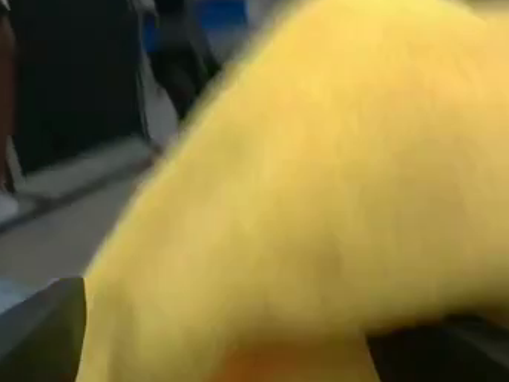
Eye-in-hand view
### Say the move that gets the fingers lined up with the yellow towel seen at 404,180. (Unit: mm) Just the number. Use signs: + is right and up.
(+24, +34)

